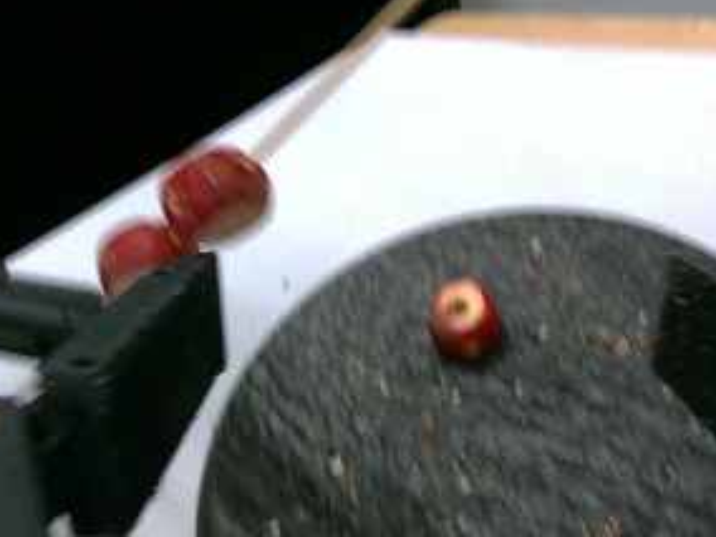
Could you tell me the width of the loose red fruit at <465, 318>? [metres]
Around 0.027 m across.
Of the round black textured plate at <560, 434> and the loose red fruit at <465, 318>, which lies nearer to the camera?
Closer: the round black textured plate
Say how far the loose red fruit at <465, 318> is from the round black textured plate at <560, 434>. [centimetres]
About 5.4 cm.
